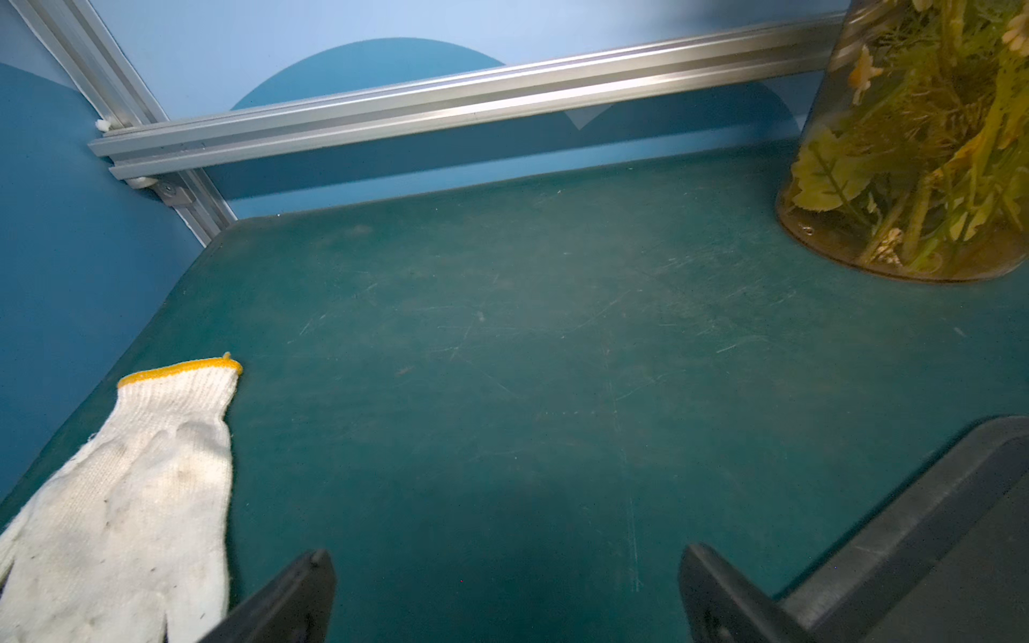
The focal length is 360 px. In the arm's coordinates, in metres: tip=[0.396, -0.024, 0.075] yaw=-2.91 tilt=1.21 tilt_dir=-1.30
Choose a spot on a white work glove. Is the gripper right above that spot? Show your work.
White work glove: pixel (112, 545)
Where the gripper would land: (526, 591)
Error right in the image ≈ -0.189 m
Error up in the image ≈ 0.019 m
Image right, in the arm's axes = (cos(yaw), sin(yaw)) = (cos(-2.91), sin(-2.91)) = (-0.973, -0.230)
Image up, in the arm's axes = (-sin(yaw), cos(yaw)) = (0.230, -0.973)
Move = error right · image right + error up · image up = -0.189 · (-0.973, -0.230) + 0.019 · (0.230, -0.973) = (0.188, 0.025) m
Target = tip + move = (0.396, -0.024) + (0.188, 0.025) = (0.584, 0.001) m
Distance to move = √(0.188² + 0.025²) = 0.190 m
Lined up (within 0.02 m)? 0.190 ≥ 0.02, so no
